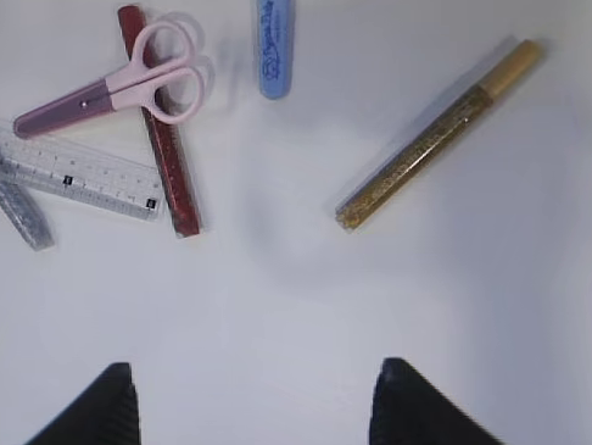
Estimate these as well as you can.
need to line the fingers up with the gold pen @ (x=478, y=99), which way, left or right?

Right.

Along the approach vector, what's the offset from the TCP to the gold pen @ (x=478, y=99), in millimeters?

About 204 millimeters.

